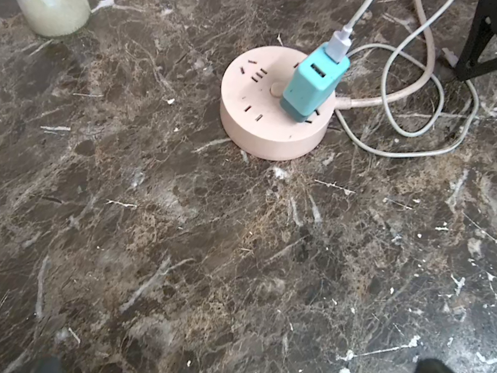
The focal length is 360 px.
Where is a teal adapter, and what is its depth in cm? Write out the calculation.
Location: (319, 71)
Endpoints: (290, 115), (329, 57)
Apparent span = √((329 - 290)² + (115 - 57)²) = 70 px
Real span ≈ 5.1 cm
Depth = focal length · real span / apparent span = 360 · 5.1 / 70 = 26.2 cm
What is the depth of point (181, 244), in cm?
27.8
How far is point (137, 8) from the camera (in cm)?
39.6
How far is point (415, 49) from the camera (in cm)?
38.8
